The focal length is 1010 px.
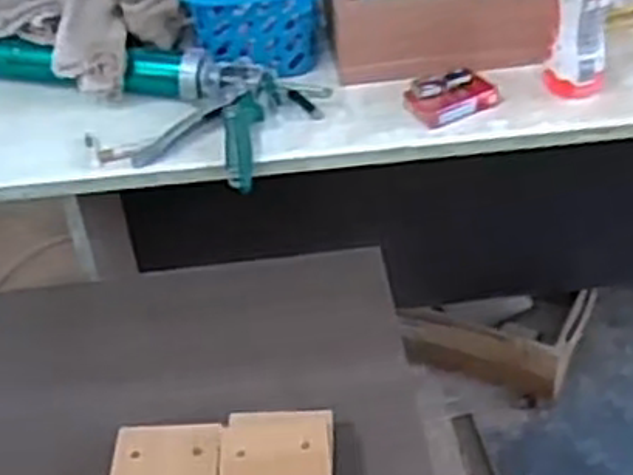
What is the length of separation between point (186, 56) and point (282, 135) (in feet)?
0.468

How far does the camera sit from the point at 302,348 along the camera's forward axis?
3.912ft

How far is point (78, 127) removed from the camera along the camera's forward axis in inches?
43.89

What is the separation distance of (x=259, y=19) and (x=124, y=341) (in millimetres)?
428

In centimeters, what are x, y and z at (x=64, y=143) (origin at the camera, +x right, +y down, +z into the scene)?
(-27.2, -10.2, 109.7)

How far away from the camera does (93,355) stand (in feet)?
4.108

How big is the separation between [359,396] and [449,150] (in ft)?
0.900

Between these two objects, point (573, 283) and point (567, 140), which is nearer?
point (567, 140)

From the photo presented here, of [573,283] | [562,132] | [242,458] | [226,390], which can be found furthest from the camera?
[573,283]

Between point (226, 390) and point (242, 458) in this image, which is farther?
point (226, 390)

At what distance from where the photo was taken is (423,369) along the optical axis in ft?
5.858

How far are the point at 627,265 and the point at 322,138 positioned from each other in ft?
3.540

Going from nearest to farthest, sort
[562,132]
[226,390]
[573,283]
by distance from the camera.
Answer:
[562,132]
[226,390]
[573,283]

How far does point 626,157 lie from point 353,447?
1.138m

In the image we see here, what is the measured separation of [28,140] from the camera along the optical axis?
1112 mm

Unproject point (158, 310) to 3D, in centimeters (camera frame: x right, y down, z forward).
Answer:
(-19.7, 9.1, 126.7)

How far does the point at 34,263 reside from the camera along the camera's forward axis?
6.752 feet

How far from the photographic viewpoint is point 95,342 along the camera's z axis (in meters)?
1.264

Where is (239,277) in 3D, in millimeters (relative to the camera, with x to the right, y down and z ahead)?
(-96, 50, 1266)

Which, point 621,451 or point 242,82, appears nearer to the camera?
point 242,82

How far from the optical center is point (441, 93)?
108.8 cm

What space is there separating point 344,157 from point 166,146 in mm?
189

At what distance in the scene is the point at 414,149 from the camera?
3.531 feet
